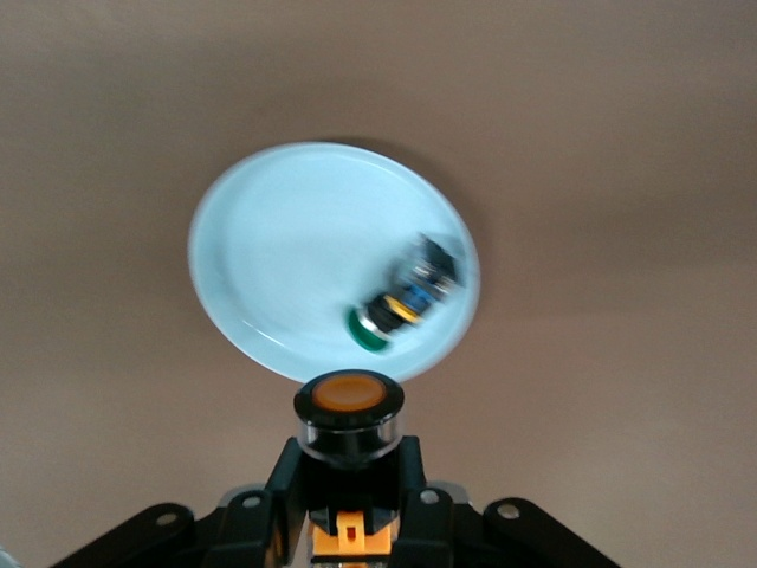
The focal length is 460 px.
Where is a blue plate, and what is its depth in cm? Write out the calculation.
Location: (301, 231)
Edges: (189, 263), (477, 259)
Span in the image = √((477 − 189)² + (263 − 259)²) = 288 px
Actual span ≈ 18.7 cm
Distance from the camera = focal length × actual span / span in the image = 460 × 18.7 / 288 = 29.9 cm
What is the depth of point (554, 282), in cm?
31.1
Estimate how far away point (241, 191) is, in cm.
28.4
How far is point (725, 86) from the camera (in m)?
0.241
